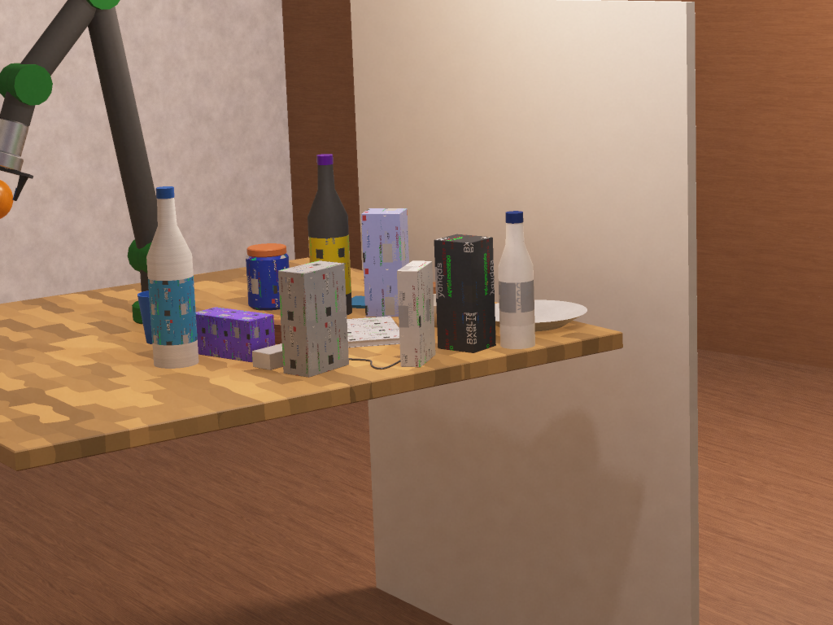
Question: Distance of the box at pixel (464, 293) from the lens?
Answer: 313 cm.

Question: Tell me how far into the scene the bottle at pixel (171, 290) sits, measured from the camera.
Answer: 309 cm.

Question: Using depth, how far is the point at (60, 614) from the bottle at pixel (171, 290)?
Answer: 146 cm.

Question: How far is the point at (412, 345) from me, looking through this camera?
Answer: 305 cm.

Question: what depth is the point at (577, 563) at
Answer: 372 cm.

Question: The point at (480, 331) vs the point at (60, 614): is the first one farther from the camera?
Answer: No.

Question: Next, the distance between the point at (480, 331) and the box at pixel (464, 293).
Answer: 7 cm.

